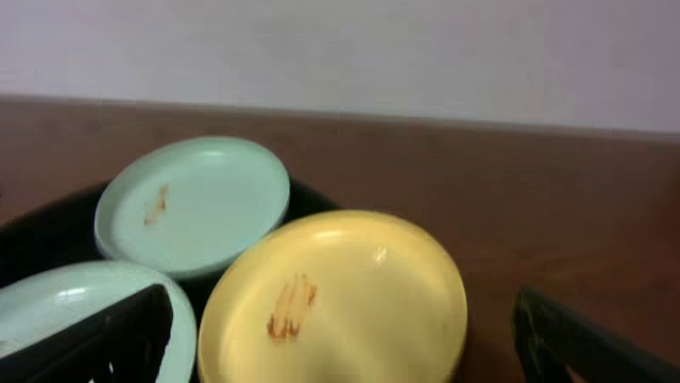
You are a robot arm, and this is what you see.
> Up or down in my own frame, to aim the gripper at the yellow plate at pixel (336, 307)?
down
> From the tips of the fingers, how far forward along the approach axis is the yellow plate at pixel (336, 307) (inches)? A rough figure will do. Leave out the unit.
6
